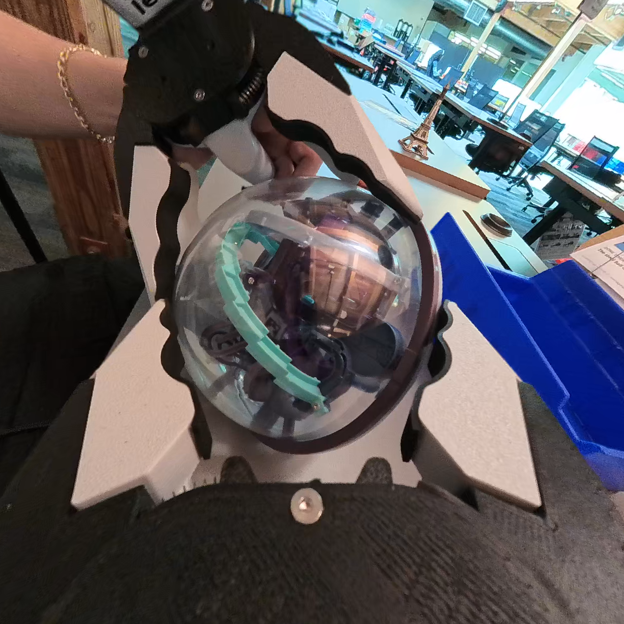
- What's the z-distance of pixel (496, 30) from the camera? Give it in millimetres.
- I'd say 4815 mm.
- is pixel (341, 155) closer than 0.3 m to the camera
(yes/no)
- Yes.
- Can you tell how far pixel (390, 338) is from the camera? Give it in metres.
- 0.117 m from the camera.
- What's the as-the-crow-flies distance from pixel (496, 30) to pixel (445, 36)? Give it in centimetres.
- Approximately 84.0 cm.
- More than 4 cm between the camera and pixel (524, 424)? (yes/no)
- Yes.
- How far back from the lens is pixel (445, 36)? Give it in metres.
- It's about 4.899 m away.
